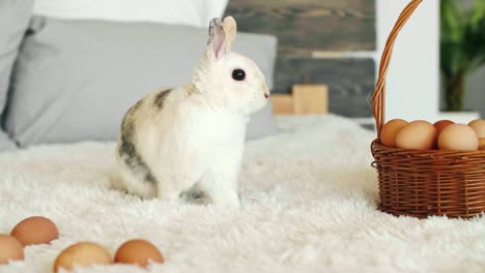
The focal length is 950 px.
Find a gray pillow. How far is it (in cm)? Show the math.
Position in the image: (108, 74)
Edges: (12, 91), (274, 48)
Size in pixels = √((274 − 12)² + (91 − 48)²) = 266 px
True size ≈ 53.0 cm
Distance = focal length × true size / size in pixels = 950 × 53.0 / 266 = 189.3 cm
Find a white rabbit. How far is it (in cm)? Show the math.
Position in the image: (195, 126)
Edges: (145, 196), (243, 56)
Size in pixels = √((243 − 145)² + (196 − 56)²) = 171 px
True size ≈ 22.7 cm
Distance = focal length × true size / size in pixels = 950 × 22.7 / 171 = 126.1 cm
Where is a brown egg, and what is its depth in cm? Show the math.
Position in the image: (138, 252)
Edges: (116, 252), (161, 253)
Size in pixels = √((161 − 116)² + (253 − 252)²) = 45 px
True size ≈ 4.7 cm
Distance = focal length × true size / size in pixels = 950 × 4.7 / 45 = 99.2 cm
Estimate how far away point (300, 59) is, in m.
2.49
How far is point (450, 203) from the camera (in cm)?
119.5
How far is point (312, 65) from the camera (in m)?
2.49
